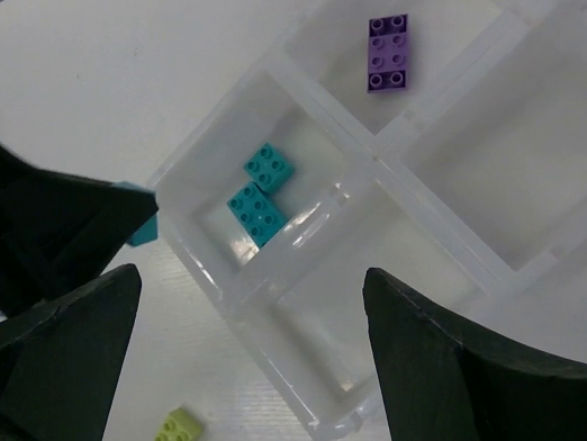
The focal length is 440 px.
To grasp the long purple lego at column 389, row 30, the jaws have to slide right.
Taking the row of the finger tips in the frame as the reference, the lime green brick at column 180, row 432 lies below it.
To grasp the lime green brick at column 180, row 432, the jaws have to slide left.
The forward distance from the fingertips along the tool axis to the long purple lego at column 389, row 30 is 27.2 cm.
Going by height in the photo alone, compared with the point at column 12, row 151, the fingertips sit lower.
